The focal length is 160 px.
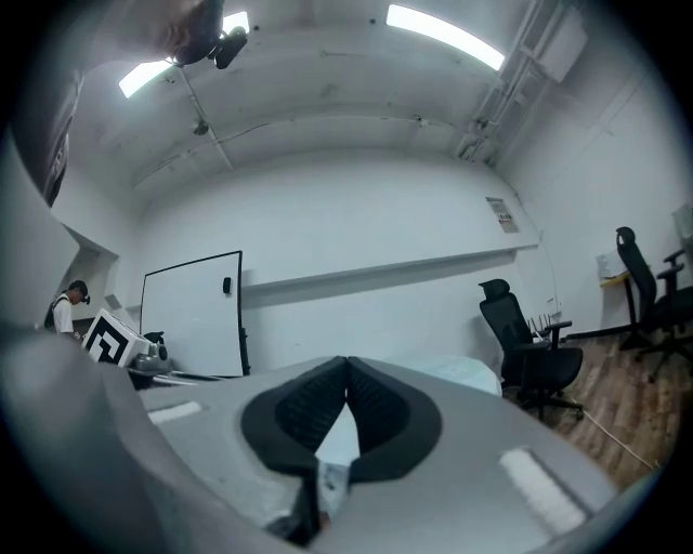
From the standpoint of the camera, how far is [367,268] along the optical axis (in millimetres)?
1330

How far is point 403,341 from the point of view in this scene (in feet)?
4.235

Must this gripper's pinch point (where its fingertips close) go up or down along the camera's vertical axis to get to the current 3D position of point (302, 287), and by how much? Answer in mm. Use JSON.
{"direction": "down", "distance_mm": 50}

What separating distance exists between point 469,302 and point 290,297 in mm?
1723

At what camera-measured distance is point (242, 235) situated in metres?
1.335

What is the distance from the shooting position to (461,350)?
128.0 cm

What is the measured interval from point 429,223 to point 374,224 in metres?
0.572

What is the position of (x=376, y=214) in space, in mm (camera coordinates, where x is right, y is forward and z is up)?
(266, 1468, 569)

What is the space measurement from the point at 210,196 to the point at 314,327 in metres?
1.925

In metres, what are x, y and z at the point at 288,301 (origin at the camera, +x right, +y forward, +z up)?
(-0.505, 1.336, -0.222)

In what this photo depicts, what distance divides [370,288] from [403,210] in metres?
0.837

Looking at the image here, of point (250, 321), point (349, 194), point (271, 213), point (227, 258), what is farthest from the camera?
point (349, 194)

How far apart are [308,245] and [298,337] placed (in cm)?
76.5

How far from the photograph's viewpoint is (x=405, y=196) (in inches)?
61.82

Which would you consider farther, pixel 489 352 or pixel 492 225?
pixel 492 225

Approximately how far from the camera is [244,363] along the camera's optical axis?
897mm

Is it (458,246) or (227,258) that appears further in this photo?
(458,246)

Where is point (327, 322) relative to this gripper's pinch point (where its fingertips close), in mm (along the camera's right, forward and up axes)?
(-160, 1200, -339)

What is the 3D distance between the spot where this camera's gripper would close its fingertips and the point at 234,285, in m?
1.241

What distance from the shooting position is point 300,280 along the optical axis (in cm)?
131.7

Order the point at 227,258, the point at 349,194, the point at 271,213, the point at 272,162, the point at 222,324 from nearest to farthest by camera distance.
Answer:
the point at 222,324 < the point at 227,258 < the point at 271,213 < the point at 349,194 < the point at 272,162

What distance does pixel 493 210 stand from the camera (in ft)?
5.400

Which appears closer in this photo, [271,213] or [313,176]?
[271,213]

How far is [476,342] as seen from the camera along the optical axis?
51.36 inches

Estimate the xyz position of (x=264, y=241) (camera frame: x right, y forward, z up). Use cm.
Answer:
(-72.6, 132.4, 29.3)

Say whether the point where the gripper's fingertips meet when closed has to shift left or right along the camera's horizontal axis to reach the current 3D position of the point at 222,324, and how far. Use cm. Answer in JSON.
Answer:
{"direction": "left", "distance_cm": 86.9}

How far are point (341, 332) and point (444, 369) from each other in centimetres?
80.0
